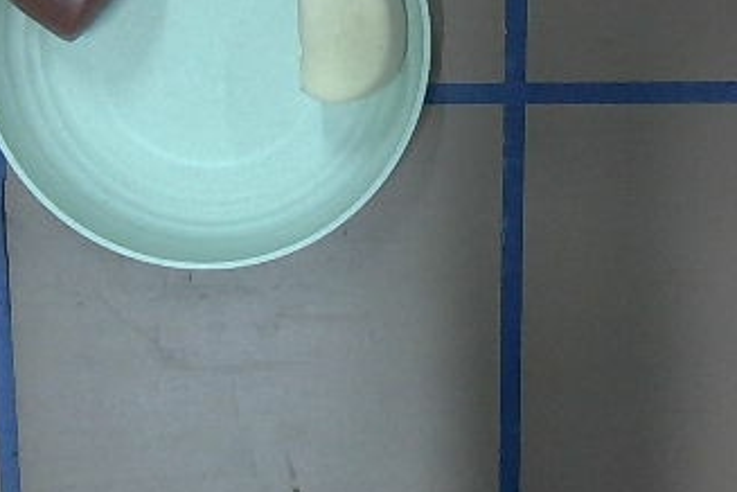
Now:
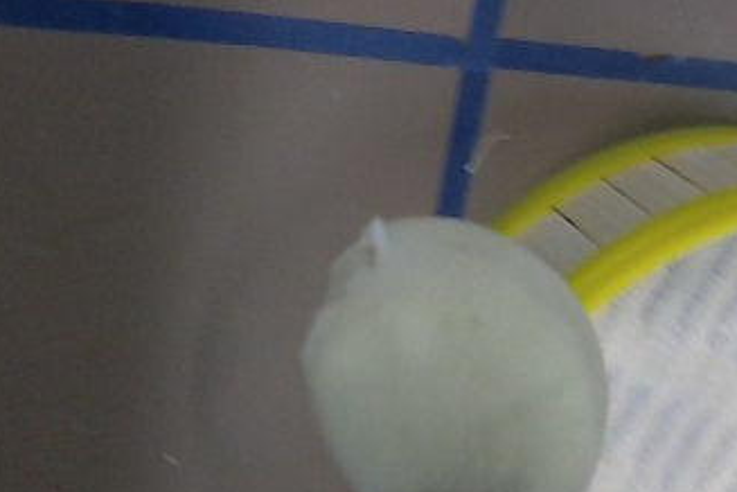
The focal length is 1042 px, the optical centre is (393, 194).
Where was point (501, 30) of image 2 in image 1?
out of view
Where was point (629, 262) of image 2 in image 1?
out of view
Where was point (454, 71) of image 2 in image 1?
out of view
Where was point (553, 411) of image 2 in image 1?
out of view
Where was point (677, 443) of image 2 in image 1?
out of view
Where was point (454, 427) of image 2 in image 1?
out of view
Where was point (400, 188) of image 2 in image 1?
out of view
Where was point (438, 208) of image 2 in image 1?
out of view
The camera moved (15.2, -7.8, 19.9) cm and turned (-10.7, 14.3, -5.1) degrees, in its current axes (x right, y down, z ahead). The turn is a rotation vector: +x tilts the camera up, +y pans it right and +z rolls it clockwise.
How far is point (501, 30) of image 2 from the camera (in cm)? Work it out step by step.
In image 1: out of view, so can't triangulate
Estimated depth ≈ 32.9 cm
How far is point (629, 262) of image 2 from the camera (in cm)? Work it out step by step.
In image 1: out of view, so can't triangulate
Estimated depth ≈ 29.2 cm
